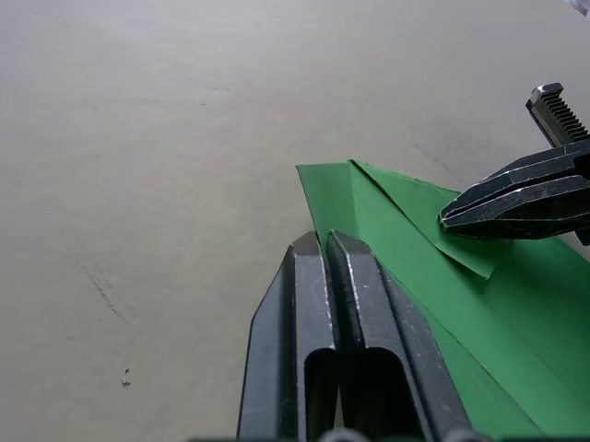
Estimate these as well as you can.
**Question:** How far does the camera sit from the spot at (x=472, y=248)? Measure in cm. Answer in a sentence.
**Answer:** The spot at (x=472, y=248) sits 15.3 cm from the camera.

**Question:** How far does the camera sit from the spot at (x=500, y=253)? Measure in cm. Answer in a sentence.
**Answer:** The spot at (x=500, y=253) sits 16.1 cm from the camera.

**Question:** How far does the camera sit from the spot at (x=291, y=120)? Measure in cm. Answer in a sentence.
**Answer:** The spot at (x=291, y=120) sits 16.1 cm from the camera.

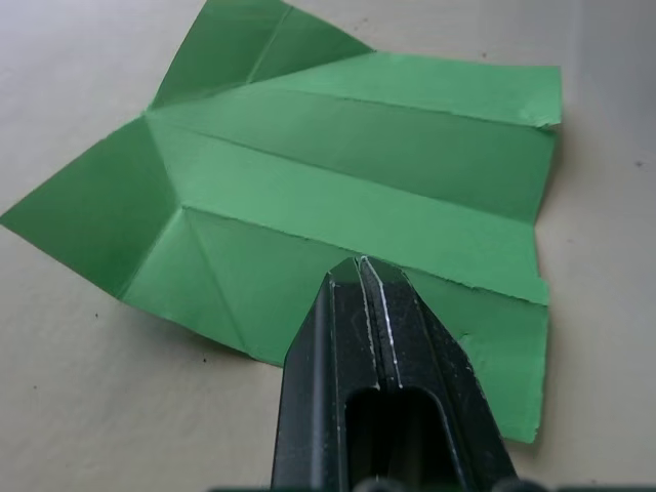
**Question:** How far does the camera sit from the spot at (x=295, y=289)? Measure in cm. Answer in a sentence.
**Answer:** The spot at (x=295, y=289) sits 10.6 cm from the camera.

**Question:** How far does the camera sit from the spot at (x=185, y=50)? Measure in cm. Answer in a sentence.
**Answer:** The spot at (x=185, y=50) sits 14.1 cm from the camera.

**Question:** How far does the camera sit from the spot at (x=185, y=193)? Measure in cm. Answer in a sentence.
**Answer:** The spot at (x=185, y=193) sits 12.4 cm from the camera.

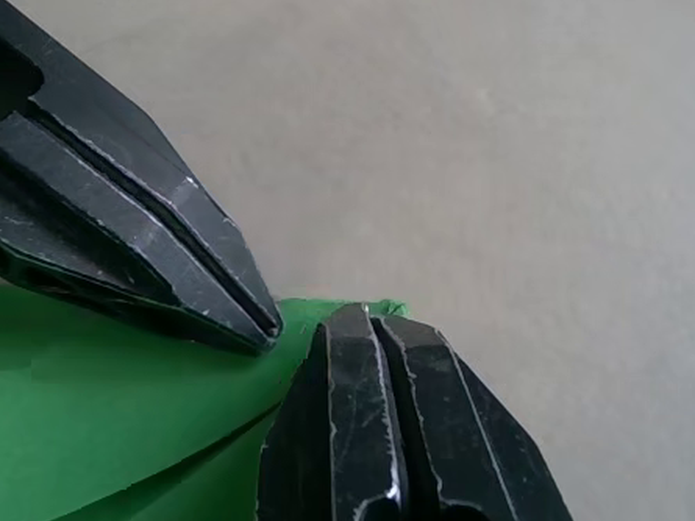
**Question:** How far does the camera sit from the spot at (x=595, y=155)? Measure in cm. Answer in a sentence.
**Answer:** The spot at (x=595, y=155) sits 13.5 cm from the camera.

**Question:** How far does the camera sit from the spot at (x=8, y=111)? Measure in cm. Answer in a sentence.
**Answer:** The spot at (x=8, y=111) sits 9.3 cm from the camera.

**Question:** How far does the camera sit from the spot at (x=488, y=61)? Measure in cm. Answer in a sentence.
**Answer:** The spot at (x=488, y=61) sits 15.4 cm from the camera.

